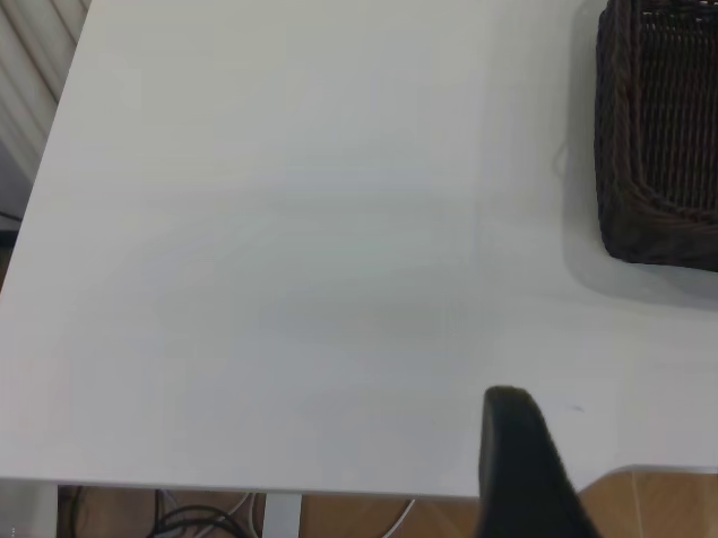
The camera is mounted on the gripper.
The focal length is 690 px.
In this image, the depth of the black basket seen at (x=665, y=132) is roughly 22.3 in.
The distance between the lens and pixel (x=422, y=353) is 19.3 in.
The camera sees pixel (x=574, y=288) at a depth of 20.1 in.
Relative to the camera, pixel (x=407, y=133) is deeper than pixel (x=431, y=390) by 4.0 in.
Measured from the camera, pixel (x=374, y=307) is 20.0 in away.
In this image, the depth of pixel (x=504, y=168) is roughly 22.1 in.
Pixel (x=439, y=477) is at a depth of 17.7 in.
